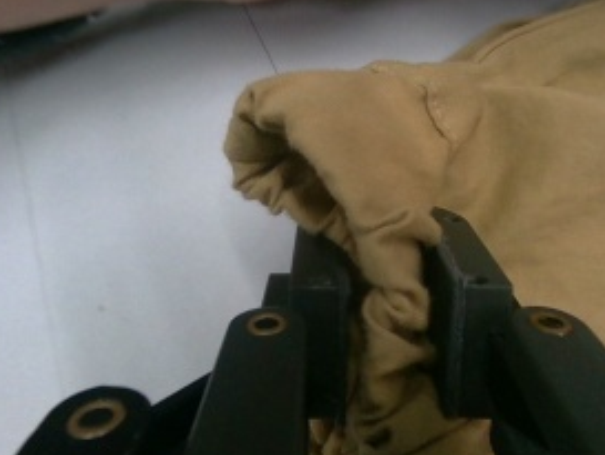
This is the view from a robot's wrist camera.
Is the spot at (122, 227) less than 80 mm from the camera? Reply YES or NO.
NO.

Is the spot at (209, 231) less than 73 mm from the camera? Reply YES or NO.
NO.

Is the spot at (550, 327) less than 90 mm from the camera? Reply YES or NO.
YES.

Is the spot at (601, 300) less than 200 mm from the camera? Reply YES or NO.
YES.

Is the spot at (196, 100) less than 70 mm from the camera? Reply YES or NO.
NO.

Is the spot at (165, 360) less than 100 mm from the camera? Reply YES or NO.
NO.

